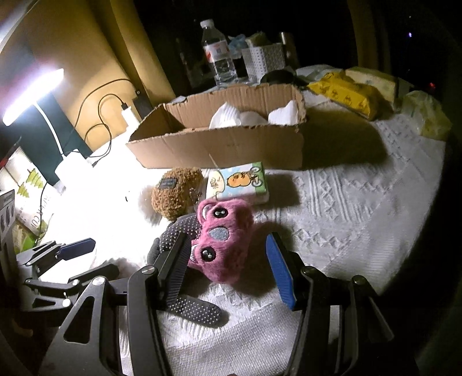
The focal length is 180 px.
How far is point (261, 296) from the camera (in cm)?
12.8
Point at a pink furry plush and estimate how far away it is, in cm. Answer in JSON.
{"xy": [219, 252], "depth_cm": 13.1}
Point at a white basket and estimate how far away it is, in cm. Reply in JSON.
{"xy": [260, 60], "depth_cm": 38.8}
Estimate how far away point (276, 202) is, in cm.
18.6
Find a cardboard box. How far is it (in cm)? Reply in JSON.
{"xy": [175, 136], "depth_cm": 20.1}
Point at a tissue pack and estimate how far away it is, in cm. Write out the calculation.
Location: (242, 182)
Endpoints: (206, 192), (265, 181)
Apparent size = sqrt((265 - 206)^2 + (192 - 181)^2) = 60 px
True size ≈ 6.3 cm
Distance from the camera = focal length * true size / apparent size = 180 * 6.3 / 60 = 18.9 cm
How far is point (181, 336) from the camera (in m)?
0.11
